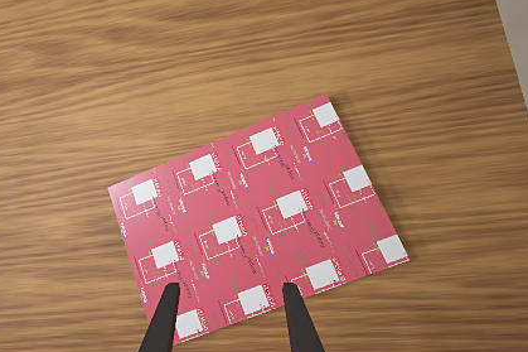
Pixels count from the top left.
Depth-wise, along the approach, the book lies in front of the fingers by 9.7 cm.
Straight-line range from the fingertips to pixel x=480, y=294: 22.7 cm.
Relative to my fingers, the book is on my right.
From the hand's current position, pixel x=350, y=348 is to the right.
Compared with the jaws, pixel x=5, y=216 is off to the left.
